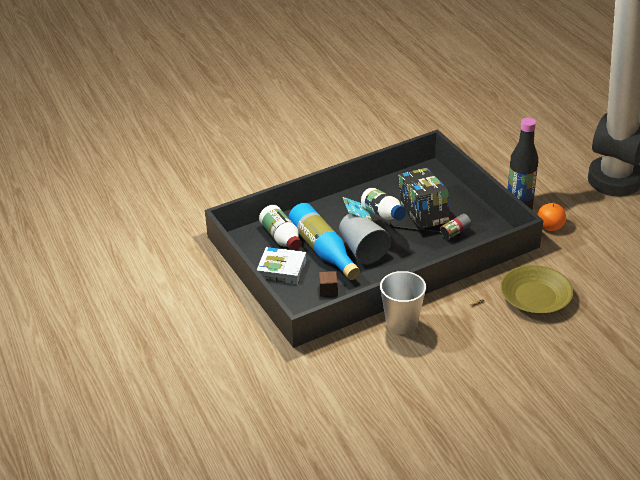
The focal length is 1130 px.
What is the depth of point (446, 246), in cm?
242.6
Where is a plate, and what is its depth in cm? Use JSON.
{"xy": [536, 289], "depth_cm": 231.1}
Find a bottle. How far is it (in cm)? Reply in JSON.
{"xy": [382, 204], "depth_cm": 236.3}
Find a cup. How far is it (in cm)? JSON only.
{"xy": [402, 301], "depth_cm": 215.1}
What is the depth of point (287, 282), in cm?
234.5
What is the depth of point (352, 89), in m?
2.93
